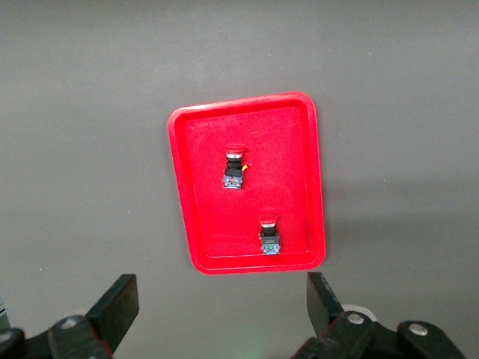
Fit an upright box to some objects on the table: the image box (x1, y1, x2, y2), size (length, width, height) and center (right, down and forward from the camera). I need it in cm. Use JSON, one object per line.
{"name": "red plastic tray", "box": [168, 92, 326, 274], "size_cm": [33.0, 26.4, 2.7], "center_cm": [1.7, 2.0, 55.0]}

